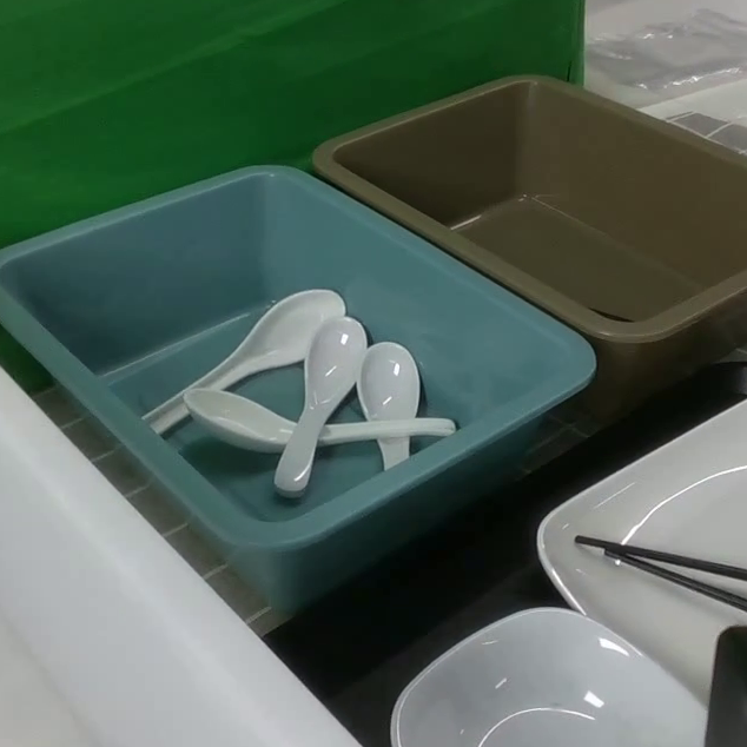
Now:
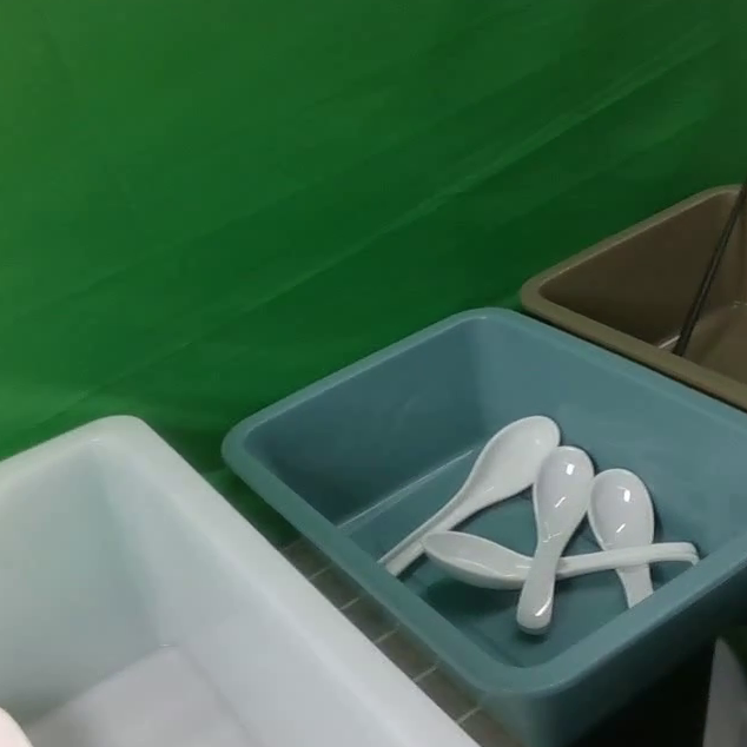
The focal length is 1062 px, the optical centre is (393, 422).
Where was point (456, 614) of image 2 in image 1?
[215, 474]
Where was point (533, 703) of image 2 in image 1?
[278, 559]
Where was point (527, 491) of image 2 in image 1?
[301, 359]
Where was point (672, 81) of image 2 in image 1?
out of view
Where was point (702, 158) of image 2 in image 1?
[509, 42]
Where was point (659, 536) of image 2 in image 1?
[422, 411]
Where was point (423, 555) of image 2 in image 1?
[189, 414]
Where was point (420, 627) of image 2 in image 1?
[175, 483]
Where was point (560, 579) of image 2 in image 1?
[322, 445]
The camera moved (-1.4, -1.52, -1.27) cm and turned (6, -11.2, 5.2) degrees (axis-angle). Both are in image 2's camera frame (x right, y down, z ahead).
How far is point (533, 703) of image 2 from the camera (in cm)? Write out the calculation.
In image 1: (278, 559)
Lens distortion: small
With the camera's turn undone = (278, 559) rotated by (-6, 11.2, -5.2) degrees = (504, 675)
Shift in x = 504 - 533 = -29 px
Pixels from centre = 504 - 393 = 111 px
Depth = (focal length * move right - pixels from centre * move ahead) / shift = (1062 * (-1.4) - 111 * (-1.27)) / (-29) = (-1486.8 - (-140.97)) / (-29) = -1345.83 / (-29) = 46.4 cm
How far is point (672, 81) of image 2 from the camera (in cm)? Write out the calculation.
In image 1: out of view, so can't triangulate
Depth: about 79.0 cm
